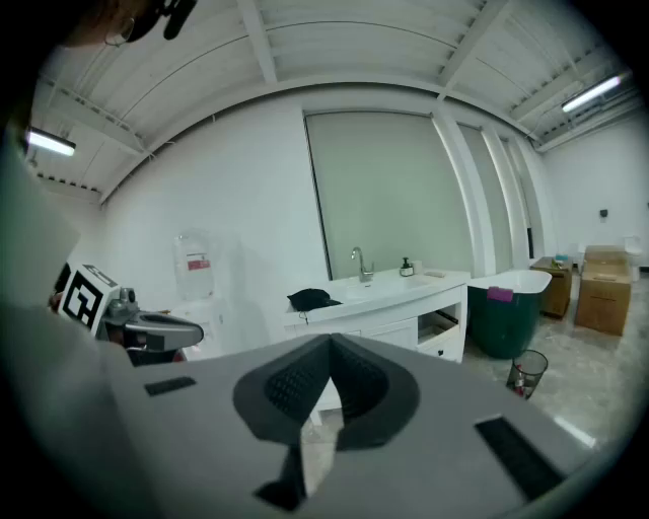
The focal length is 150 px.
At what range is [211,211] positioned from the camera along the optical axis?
114.0 centimetres

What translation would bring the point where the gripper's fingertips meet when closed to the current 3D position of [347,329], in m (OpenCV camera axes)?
(0.095, 0.277, 0.548)

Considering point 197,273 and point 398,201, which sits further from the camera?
point 398,201

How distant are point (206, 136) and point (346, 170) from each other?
160.1cm

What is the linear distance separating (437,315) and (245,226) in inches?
62.45

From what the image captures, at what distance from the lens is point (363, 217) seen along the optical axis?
4.279 ft

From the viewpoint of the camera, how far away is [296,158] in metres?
1.152

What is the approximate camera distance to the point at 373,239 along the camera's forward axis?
130.4cm

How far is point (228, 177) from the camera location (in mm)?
1144

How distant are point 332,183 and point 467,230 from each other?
5.143ft

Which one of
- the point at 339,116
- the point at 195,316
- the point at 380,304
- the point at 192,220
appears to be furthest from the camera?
the point at 339,116

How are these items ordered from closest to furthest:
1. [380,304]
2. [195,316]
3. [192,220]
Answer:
[380,304] < [195,316] < [192,220]

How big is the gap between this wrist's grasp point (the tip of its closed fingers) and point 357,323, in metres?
0.618

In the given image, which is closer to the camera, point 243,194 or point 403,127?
point 243,194

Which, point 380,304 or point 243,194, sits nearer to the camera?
point 380,304

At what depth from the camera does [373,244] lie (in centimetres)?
130.3

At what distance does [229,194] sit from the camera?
45.00 inches

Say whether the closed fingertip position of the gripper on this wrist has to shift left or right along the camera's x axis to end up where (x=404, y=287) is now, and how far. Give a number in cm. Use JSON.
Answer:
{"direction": "right", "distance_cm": 55.8}

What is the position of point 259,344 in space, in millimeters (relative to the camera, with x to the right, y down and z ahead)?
(-589, 743, 1144)

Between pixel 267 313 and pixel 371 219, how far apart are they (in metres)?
1.190

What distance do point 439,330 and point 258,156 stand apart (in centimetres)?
198.1

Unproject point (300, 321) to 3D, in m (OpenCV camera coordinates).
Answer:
(-0.115, 0.273, 0.613)

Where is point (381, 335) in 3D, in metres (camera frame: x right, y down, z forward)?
(0.259, 0.373, 0.667)

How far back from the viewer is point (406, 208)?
131.8 centimetres

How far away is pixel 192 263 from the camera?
786 millimetres

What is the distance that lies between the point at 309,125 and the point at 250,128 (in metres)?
0.601

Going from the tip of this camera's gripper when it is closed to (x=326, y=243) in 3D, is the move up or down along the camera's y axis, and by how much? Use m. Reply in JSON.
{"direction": "up", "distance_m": 0.169}
